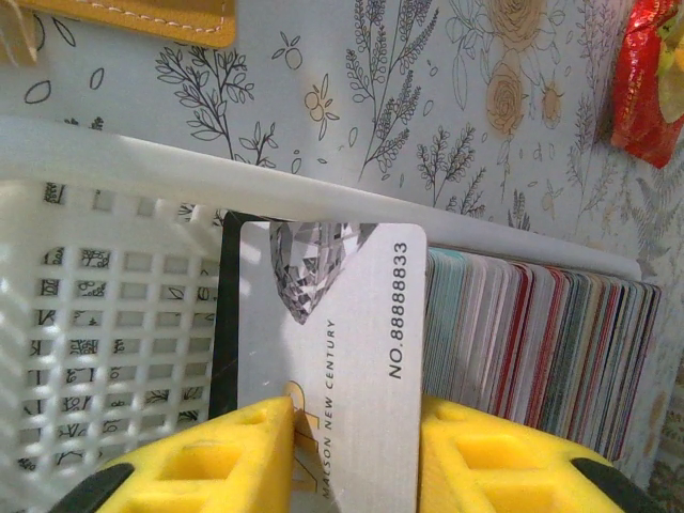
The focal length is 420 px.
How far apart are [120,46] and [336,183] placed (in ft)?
0.228

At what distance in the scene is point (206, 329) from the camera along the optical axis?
4.64 inches

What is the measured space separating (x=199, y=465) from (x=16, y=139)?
0.060 m

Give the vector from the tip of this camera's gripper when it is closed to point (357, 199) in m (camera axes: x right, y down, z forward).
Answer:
(0.002, -0.049, 0.004)

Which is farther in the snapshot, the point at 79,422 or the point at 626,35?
the point at 626,35

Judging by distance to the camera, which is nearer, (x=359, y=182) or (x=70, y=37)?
(x=70, y=37)

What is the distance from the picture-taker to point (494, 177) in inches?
7.41

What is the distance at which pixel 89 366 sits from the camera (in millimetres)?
102

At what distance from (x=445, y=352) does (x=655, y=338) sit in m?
0.383

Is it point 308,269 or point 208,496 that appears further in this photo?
point 308,269

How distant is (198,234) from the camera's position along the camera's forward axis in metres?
0.114

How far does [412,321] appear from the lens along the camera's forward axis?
0.071 meters

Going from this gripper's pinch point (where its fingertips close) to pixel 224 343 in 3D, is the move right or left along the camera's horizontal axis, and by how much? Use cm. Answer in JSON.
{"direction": "left", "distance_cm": 3.4}

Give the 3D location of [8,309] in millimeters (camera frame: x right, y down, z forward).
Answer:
(-74, 12, 91)

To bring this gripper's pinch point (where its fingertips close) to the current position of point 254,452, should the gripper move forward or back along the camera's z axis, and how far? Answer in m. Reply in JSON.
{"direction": "back", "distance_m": 0.027}

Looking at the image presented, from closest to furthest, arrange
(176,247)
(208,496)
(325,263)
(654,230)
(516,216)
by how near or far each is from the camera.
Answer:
(208,496), (325,263), (176,247), (516,216), (654,230)

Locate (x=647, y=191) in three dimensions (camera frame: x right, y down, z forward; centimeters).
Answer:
(21.7, -4.6, 29.6)

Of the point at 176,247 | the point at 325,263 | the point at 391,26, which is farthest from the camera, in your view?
the point at 391,26

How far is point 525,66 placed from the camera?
0.186 metres

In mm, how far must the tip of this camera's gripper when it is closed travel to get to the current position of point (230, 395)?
38

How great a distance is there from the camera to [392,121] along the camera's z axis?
14.7cm

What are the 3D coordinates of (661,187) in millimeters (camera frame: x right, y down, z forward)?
(237, -52, 310)

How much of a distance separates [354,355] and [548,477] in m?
0.037

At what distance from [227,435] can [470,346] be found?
61 mm

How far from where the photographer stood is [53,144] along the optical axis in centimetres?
6.5

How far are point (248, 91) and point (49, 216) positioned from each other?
2.31 inches

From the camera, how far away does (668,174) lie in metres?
0.313
